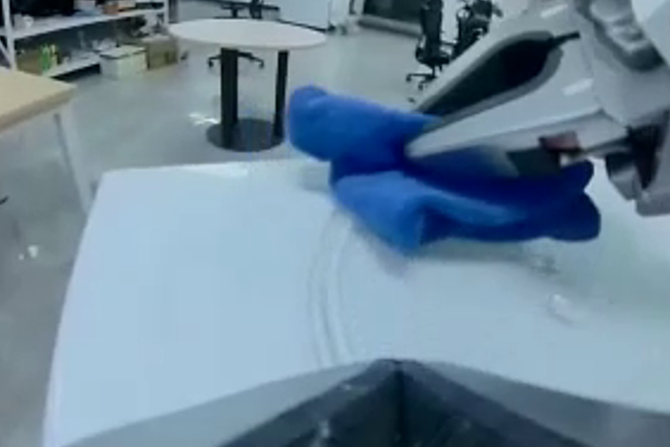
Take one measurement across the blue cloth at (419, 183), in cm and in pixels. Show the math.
True size ≈ 15.6 cm
Edge pixels: (318, 158), (596, 229)
Apparent size = √((596 - 318)² + (229 - 158)²) = 287 px
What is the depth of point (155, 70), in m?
3.34
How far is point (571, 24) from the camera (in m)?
0.15
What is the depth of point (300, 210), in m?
0.19
